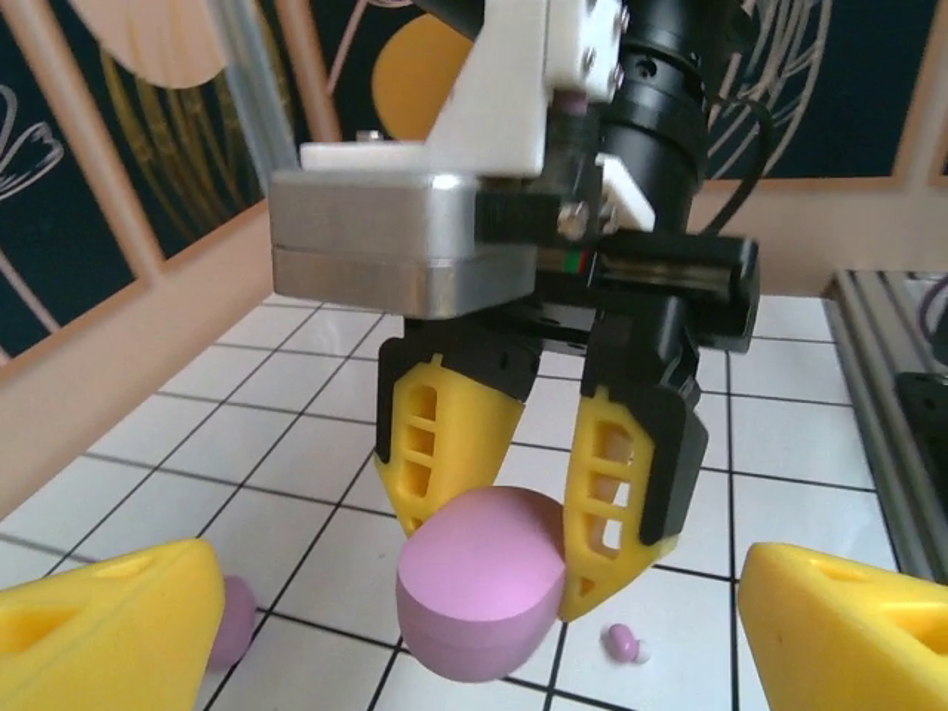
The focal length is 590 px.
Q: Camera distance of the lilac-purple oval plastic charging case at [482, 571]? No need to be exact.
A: about 14cm
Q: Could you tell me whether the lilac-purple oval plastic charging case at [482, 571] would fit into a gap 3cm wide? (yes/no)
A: no
